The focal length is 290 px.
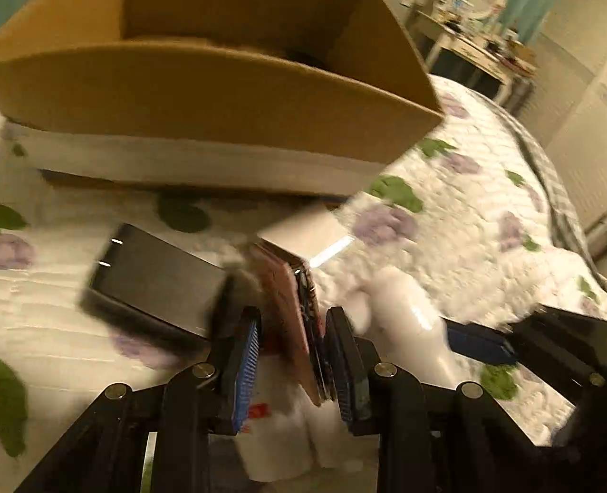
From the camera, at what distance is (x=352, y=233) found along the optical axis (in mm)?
197

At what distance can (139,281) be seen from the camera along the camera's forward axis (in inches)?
4.26

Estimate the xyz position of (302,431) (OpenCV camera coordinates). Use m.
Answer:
(0.000, 0.085, 0.116)

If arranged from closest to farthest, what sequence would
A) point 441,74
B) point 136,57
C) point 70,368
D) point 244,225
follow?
point 136,57, point 70,368, point 244,225, point 441,74

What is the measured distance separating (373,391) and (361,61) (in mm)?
209

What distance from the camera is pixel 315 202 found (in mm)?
184

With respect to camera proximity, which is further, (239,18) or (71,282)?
(239,18)

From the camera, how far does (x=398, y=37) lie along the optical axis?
0.464 feet

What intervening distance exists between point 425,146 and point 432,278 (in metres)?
0.14

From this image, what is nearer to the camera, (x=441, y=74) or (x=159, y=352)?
(x=159, y=352)

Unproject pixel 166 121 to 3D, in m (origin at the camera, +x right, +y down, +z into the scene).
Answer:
(-0.052, -0.048, 0.097)

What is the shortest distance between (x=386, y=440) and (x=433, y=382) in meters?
0.07

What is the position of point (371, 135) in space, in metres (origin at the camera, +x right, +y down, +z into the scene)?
(0.030, -0.048, 0.120)

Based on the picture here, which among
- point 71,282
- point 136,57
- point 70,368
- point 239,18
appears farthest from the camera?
point 239,18

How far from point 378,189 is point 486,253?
9.4cm

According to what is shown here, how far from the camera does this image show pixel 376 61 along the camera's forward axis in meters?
0.17

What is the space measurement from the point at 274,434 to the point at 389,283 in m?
0.09

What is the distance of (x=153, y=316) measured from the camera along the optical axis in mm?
106

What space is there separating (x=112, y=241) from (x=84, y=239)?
0.05m

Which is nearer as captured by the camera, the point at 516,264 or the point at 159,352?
the point at 159,352

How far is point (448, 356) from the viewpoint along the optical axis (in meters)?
0.12

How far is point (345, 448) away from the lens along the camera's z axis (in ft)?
0.38

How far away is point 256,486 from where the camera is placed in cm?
10.7
